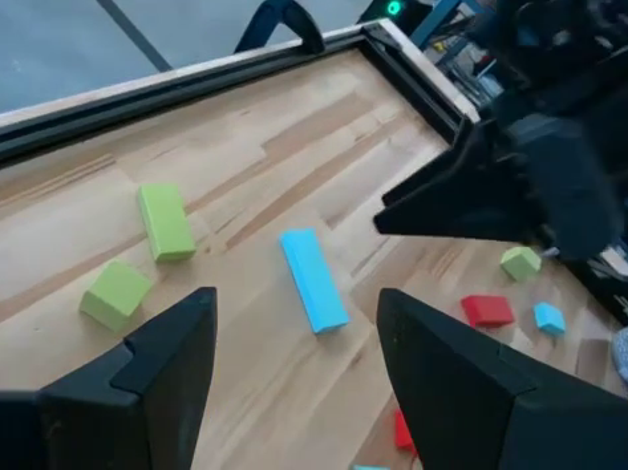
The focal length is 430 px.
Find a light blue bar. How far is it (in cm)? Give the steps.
Position in the image: (315, 280)
Endpoints: (295, 228), (332, 328)
Size in pixels = sqrt((332 - 295)^2 + (328 - 228)^2) = 107 px
True size ≈ 9.2 cm
Depth = focal length * true size / size in pixels = 430 * 9.2 / 107 = 37.0 cm
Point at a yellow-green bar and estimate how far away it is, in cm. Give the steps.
Position in the image: (166, 222)
Endpoints: (145, 226), (186, 215)
Size in pixels = sqrt((186 - 145)^2 + (226 - 215)^2) = 42 px
True size ≈ 3.2 cm
Depth = focal length * true size / size in pixels = 430 * 3.2 / 42 = 32.8 cm
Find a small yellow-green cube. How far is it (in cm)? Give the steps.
Position in the image: (522, 263)
Endpoints: (510, 250), (534, 274)
Size in pixels = sqrt((534 - 510)^2 + (274 - 250)^2) = 34 px
True size ≈ 4.0 cm
Depth = focal length * true size / size in pixels = 430 * 4.0 / 34 = 50.6 cm
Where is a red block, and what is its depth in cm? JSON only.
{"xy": [487, 308], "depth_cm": 45.6}
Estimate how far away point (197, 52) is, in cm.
194.3
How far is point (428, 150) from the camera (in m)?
0.602
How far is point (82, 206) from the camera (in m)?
0.311
